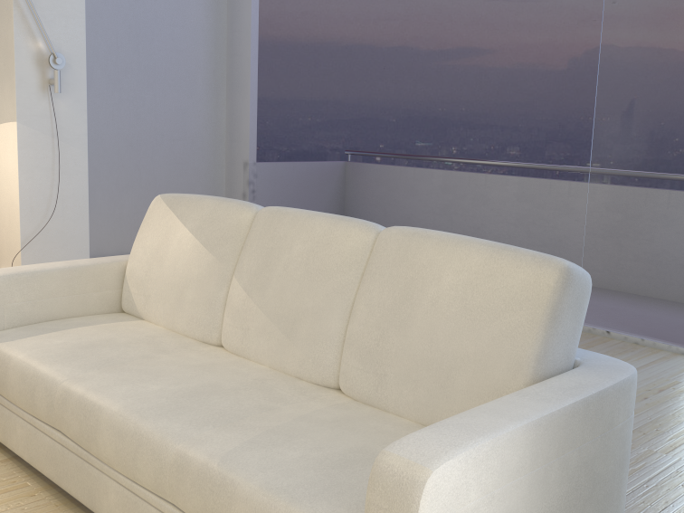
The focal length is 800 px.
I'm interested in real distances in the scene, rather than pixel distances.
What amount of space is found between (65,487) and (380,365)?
3.35 ft

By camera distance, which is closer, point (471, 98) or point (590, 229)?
point (590, 229)

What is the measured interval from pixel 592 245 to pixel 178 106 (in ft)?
11.7

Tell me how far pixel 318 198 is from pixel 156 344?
4.67 metres

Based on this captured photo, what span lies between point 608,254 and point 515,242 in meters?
1.74

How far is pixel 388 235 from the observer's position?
2.31 meters

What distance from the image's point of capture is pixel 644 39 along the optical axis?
422 cm

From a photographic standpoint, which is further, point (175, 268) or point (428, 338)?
point (175, 268)

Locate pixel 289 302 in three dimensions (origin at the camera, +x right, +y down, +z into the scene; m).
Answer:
(-0.16, 0.14, 2.47)

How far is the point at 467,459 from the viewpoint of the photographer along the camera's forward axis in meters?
1.46

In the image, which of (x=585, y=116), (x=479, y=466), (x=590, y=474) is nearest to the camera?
(x=479, y=466)

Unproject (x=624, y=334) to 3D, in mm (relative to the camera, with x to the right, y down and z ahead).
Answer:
(1575, 433, 4439)

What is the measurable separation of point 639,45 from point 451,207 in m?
2.58

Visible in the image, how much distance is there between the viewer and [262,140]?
1006cm

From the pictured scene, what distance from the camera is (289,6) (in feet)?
32.0

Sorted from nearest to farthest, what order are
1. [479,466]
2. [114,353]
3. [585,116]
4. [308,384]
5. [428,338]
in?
[479,466] < [428,338] < [308,384] < [114,353] < [585,116]

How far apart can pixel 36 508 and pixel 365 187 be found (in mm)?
5270

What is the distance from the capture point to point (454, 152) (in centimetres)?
984

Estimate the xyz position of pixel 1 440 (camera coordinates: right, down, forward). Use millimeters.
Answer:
(-1145, 617, 2723)

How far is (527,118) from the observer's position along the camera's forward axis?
31.8 ft

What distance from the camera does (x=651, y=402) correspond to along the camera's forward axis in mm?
3443

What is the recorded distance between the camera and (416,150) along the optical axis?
9.89m
